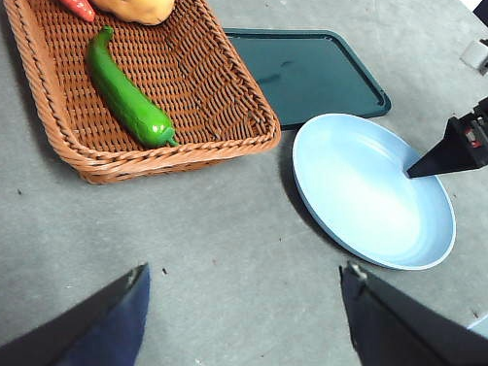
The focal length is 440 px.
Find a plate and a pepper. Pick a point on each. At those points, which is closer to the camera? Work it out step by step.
Plate: at (386, 235), depth ≈ 46.4 cm
Pepper: at (129, 99), depth ≈ 37.3 cm
Depths: 37.3 < 46.4
Closer to the camera: pepper
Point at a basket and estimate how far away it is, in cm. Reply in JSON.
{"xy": [46, 82], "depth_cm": 32.2}
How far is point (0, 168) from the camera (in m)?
0.339
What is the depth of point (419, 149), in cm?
58.9
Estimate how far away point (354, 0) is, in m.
0.782
